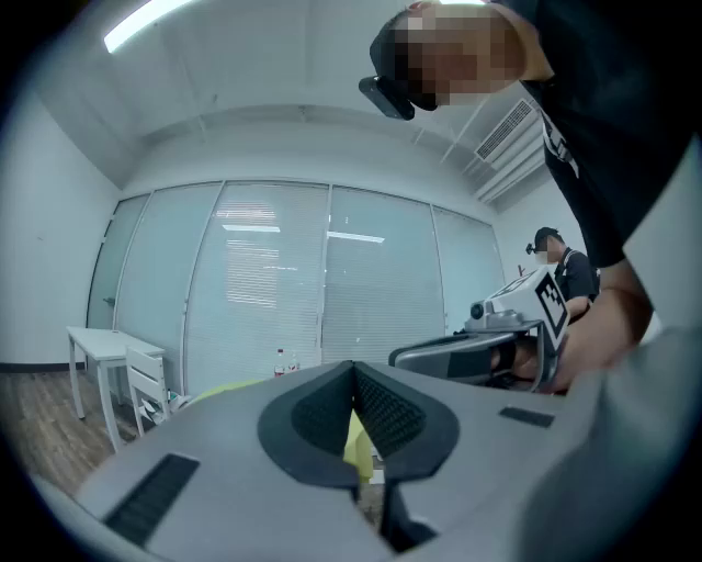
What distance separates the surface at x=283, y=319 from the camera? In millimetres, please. 1189 millimetres
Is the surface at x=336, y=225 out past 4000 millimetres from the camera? no
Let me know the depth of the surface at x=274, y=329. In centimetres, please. 116.0 centimetres
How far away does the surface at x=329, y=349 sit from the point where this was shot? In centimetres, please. 120.0 centimetres
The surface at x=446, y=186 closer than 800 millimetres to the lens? no
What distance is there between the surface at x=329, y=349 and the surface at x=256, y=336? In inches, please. 22.5 inches
